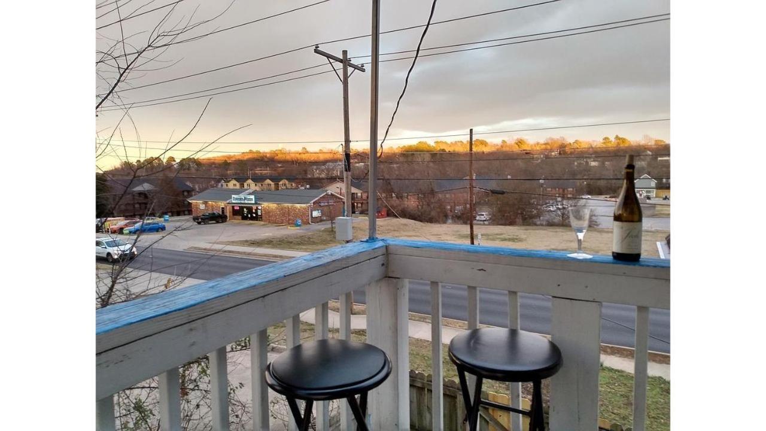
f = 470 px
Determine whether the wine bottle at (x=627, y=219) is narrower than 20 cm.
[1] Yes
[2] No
[1] Yes
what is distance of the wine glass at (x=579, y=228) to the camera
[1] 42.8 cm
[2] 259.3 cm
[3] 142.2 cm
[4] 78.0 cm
[3] 142.2 cm
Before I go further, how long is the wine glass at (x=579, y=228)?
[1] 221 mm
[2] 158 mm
[2] 158 mm
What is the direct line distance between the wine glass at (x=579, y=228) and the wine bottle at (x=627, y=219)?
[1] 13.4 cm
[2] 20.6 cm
[1] 13.4 cm
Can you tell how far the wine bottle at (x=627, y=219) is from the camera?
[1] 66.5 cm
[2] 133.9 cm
[2] 133.9 cm
